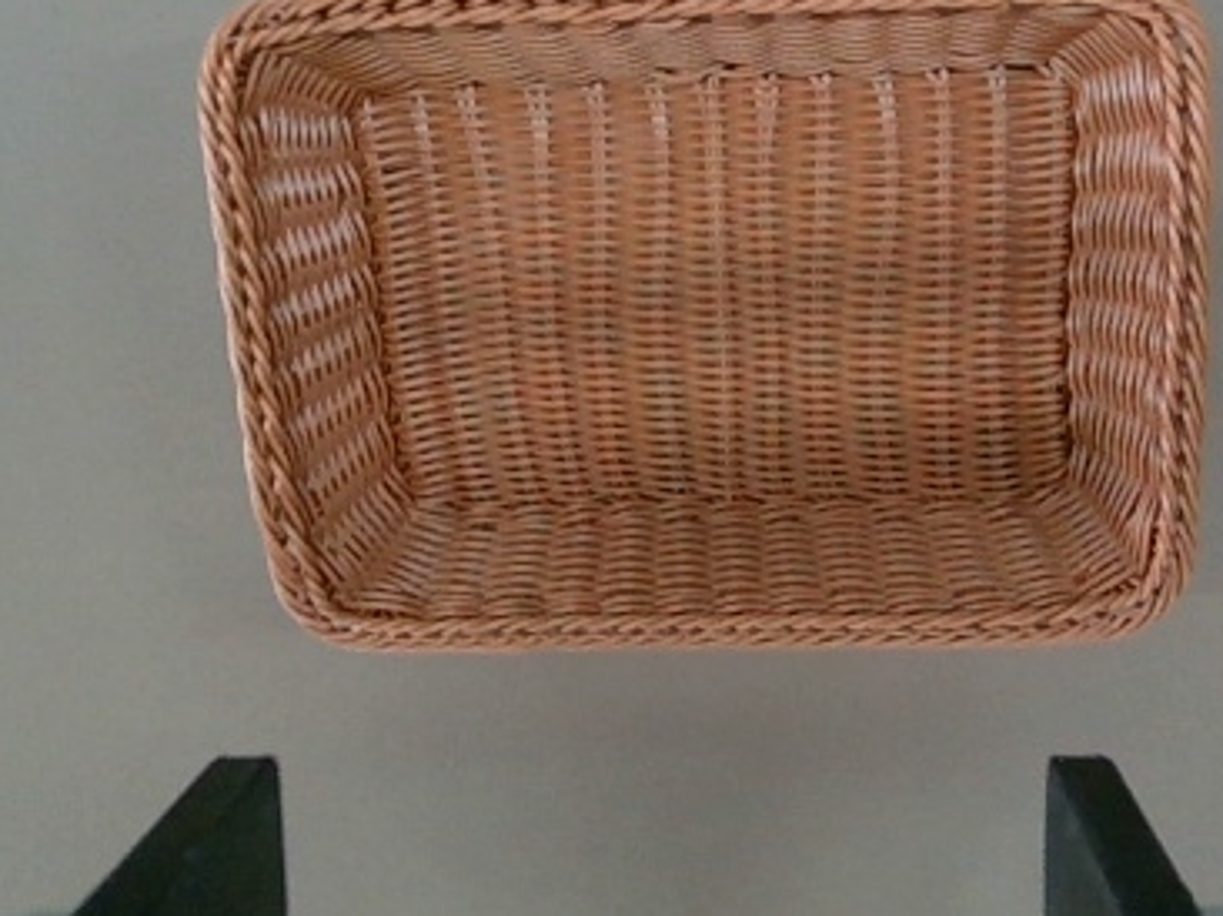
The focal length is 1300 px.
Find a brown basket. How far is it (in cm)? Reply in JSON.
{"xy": [676, 305], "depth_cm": 51.3}
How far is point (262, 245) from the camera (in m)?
0.460
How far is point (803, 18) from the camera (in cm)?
44.3
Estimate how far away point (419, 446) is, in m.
0.528
